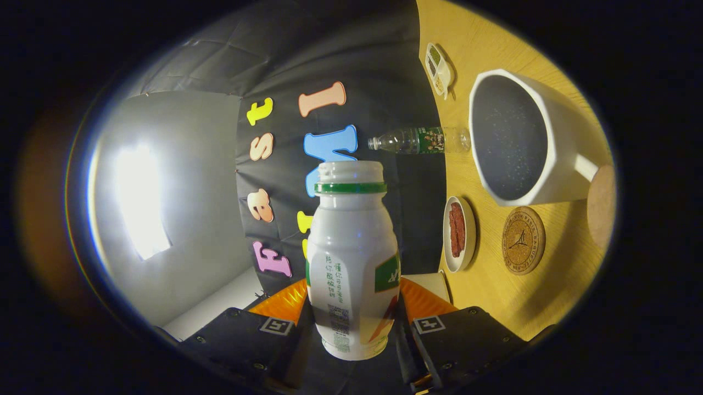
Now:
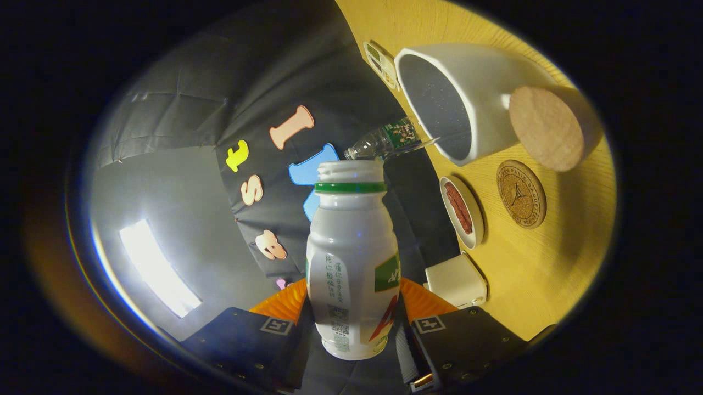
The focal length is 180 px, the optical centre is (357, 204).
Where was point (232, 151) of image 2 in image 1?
[256, 106]
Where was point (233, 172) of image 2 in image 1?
[249, 125]
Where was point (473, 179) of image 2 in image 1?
[482, 210]
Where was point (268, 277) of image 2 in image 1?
[246, 237]
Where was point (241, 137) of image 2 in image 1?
[270, 95]
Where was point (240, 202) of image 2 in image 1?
[246, 155]
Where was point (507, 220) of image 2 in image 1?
[497, 259]
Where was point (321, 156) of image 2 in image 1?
[341, 134]
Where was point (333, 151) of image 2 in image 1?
[354, 133]
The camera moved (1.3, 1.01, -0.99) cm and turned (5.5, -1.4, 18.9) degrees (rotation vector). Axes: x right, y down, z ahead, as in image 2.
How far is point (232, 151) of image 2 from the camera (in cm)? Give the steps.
Match in image 1: (256, 106)
Lens distortion: too large to triangulate
Depth ≈ 100.7 cm
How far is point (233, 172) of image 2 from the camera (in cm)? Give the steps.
Match in image 1: (249, 125)
Lens distortion: too large to triangulate
Depth ≈ 106.3 cm
